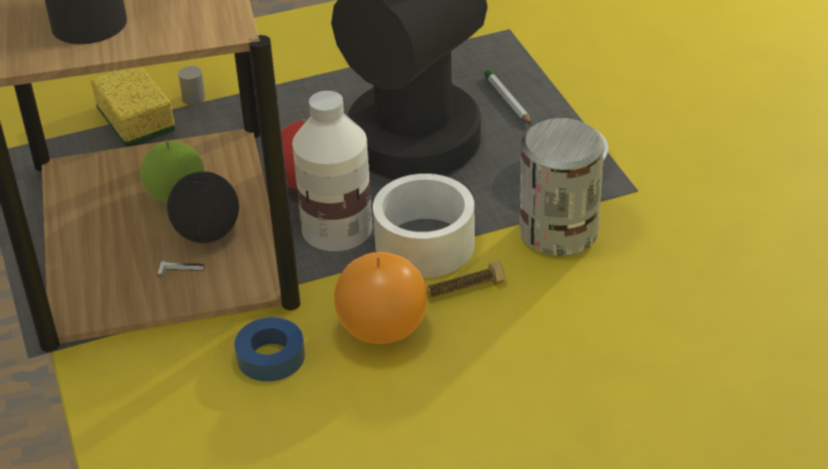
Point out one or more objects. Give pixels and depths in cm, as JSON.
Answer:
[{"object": "sponge", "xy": [133, 106], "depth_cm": 150.2}, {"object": "pencil", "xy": [507, 96], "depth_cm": 154.3}]

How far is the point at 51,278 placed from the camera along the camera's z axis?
134.9 cm

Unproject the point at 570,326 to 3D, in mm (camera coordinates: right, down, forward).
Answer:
(138, 81, 1292)

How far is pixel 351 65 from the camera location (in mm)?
1413

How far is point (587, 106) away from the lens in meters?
1.541

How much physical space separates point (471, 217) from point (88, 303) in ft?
1.161

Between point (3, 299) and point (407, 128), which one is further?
point (3, 299)

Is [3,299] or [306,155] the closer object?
[306,155]

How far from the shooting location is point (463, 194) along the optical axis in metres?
1.359

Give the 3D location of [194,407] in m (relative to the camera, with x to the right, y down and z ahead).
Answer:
(-0.184, 0.145, 1.234)

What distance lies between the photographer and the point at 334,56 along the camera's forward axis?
1.628 metres

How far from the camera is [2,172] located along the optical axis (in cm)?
115.8

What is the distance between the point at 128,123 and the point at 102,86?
6.6 centimetres

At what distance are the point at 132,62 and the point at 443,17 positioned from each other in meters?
0.346

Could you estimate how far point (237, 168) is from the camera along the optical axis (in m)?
1.466

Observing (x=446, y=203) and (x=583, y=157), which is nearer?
(x=583, y=157)

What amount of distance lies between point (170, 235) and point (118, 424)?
9.06 inches

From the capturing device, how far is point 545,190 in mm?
1310
